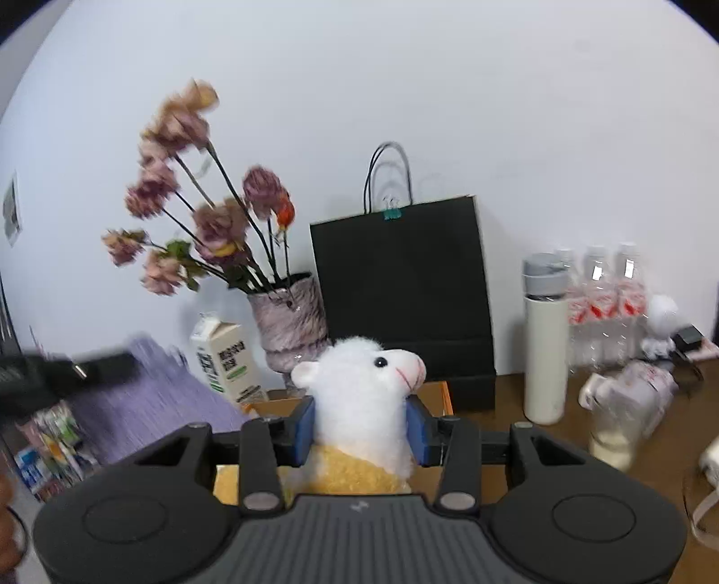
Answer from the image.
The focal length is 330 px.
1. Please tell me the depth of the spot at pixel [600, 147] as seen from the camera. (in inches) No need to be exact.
15
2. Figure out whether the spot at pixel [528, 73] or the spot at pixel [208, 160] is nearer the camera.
spot at pixel [528, 73]
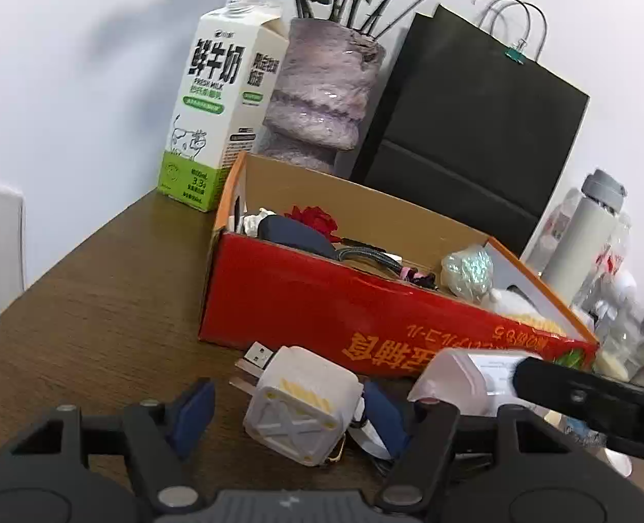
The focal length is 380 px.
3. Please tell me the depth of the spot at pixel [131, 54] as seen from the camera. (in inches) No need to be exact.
19
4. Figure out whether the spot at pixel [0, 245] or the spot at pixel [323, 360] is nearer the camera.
spot at pixel [323, 360]
